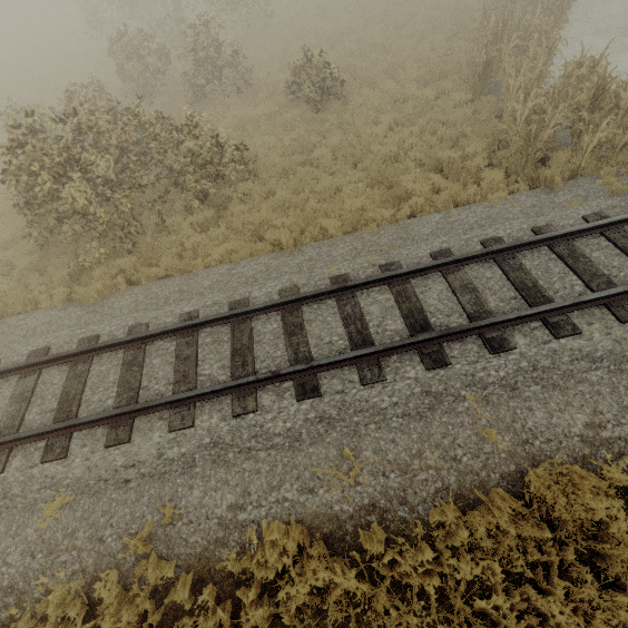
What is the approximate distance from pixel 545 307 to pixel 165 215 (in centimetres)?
980

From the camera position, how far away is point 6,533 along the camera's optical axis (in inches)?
202

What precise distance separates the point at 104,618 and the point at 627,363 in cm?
795

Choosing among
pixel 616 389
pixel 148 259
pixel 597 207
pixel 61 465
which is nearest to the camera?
pixel 616 389

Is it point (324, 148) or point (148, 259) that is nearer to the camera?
point (148, 259)

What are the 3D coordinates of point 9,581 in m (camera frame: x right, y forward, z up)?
(-4.13, 4.78, -3.63)

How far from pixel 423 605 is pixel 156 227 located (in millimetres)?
10282

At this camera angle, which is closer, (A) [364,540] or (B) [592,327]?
(A) [364,540]

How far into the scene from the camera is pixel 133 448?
5.51 m

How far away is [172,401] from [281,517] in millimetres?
2459

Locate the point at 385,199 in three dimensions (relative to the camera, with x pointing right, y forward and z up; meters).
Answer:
(1.82, 9.04, 2.88)

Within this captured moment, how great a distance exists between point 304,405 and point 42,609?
423 cm

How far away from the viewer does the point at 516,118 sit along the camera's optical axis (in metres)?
9.53

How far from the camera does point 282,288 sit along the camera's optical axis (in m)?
7.14

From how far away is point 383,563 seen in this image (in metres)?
4.58

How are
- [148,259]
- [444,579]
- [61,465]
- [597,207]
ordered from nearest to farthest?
[444,579] < [61,465] < [597,207] < [148,259]

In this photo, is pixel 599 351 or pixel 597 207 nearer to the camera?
pixel 599 351

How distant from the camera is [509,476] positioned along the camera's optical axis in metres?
4.70

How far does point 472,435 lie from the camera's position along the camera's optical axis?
16.3 feet

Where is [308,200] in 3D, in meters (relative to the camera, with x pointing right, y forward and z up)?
(-0.13, 9.69, 3.06)

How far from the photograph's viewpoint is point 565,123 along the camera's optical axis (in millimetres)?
10909

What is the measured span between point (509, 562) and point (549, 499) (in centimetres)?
89

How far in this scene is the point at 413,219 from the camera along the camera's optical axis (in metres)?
8.26
